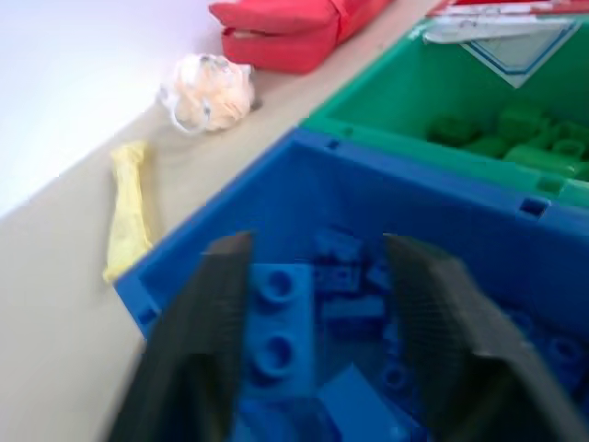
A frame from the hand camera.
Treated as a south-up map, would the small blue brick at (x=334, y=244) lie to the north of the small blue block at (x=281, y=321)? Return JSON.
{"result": "no"}
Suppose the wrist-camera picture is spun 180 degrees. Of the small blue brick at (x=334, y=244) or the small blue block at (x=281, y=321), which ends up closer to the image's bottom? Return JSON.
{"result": "the small blue brick"}
